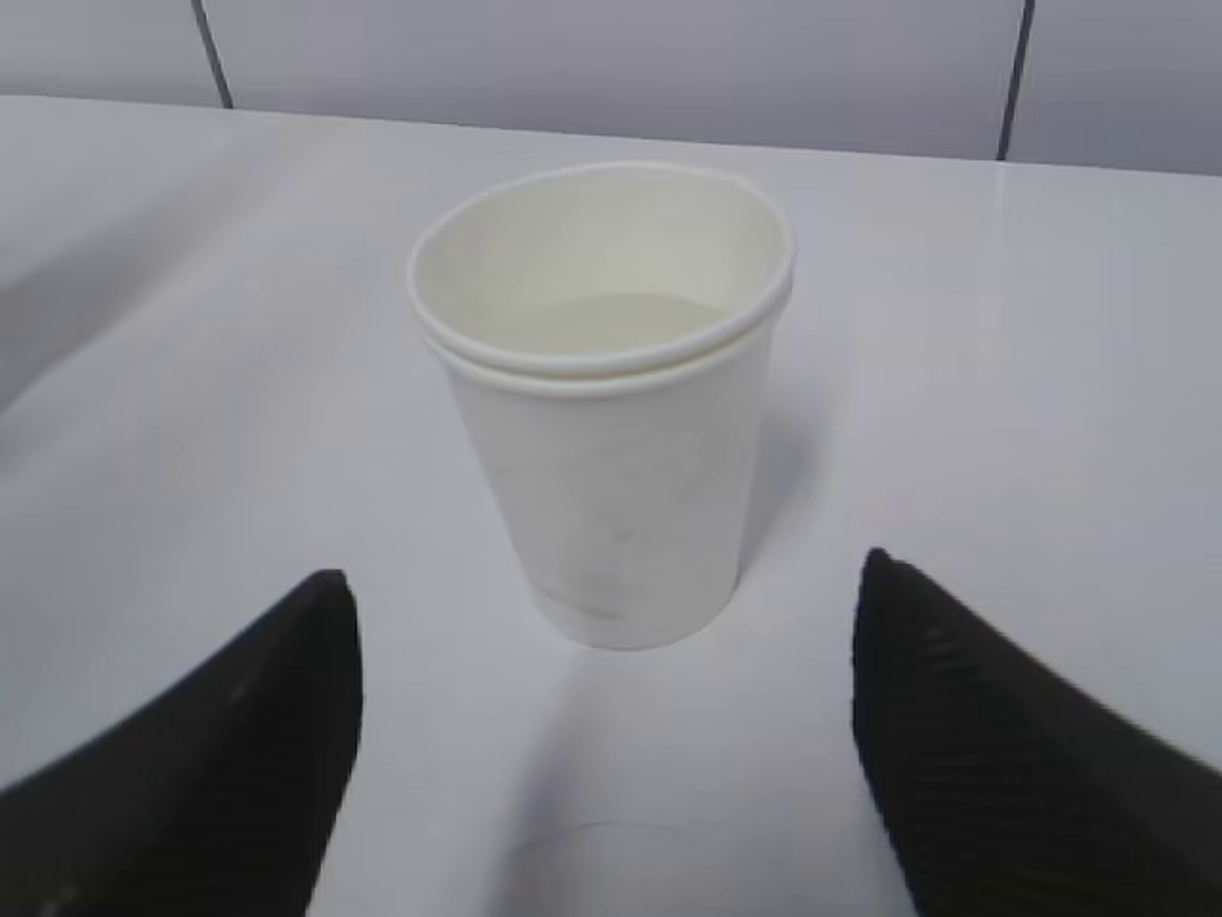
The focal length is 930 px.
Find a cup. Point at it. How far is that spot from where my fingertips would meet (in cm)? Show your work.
Where the fingertips would meet: pixel (605, 620), depth: about 12.1 cm
Cup: pixel (608, 449), depth: about 16.4 cm
Ahead = object depth - fingertip depth = 16.4 - 12.1 = 4.3 cm
Right of the fingertips: about 0.0 cm
Down from the fingertips: about -2.1 cm
Straight-line distance = sqrt(ahead^2 + right^2 + down^2) = sqrt(4.3^2 + 0.0^2 + (-2.1)^2) = 4.8 cm
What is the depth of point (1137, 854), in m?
0.06
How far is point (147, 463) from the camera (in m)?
0.28
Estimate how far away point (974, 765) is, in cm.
8.6
